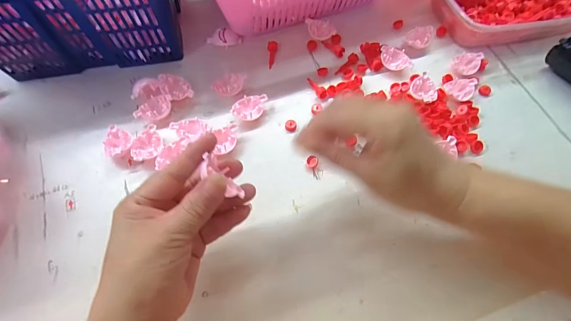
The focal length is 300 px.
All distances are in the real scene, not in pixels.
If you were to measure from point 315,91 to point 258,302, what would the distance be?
0.226 metres

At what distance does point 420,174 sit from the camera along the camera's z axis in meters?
0.199

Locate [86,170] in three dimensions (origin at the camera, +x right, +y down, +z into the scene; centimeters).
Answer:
(-19.8, 1.0, 30.6)

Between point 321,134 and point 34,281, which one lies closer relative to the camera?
point 321,134

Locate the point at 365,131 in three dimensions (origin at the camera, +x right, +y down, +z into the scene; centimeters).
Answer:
(5.3, -1.9, 20.2)

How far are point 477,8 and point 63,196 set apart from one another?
52.1 centimetres

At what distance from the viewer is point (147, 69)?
14.32 inches

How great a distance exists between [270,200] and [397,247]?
12.4 cm

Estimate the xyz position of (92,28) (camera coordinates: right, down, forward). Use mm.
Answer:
(-194, -132, 312)

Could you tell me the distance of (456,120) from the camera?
0.325 metres

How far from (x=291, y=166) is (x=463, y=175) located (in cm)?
15.5

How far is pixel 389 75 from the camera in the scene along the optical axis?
367mm

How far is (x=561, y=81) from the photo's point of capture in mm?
358

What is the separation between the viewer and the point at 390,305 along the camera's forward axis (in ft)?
0.830

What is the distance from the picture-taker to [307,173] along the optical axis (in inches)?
12.05

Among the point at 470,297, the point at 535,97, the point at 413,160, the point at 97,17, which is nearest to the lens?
the point at 413,160

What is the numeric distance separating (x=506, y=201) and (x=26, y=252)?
15.39 inches

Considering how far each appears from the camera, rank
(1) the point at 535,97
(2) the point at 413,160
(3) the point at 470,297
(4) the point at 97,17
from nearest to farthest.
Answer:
(2) the point at 413,160, (3) the point at 470,297, (4) the point at 97,17, (1) the point at 535,97

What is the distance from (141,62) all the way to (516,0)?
1.535 ft

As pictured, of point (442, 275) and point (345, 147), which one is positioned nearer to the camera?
point (345, 147)

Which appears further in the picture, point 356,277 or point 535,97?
point 535,97

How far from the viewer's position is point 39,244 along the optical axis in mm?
275

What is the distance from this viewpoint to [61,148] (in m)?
0.318
